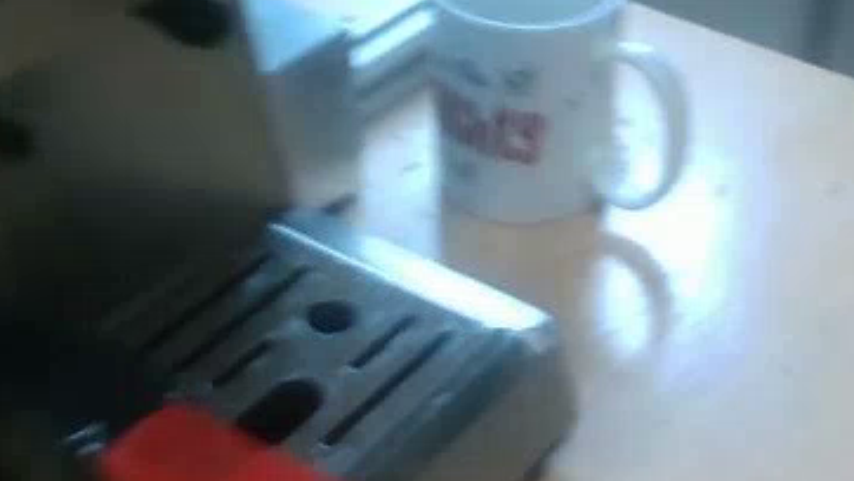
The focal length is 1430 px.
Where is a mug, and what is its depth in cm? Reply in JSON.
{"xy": [527, 45], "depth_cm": 56.7}
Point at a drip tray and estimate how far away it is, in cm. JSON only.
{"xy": [411, 380], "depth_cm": 46.1}
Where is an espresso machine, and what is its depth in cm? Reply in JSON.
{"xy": [133, 423], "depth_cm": 24.8}
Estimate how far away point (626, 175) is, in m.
0.647
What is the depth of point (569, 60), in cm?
57.5
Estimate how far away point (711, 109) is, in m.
0.691
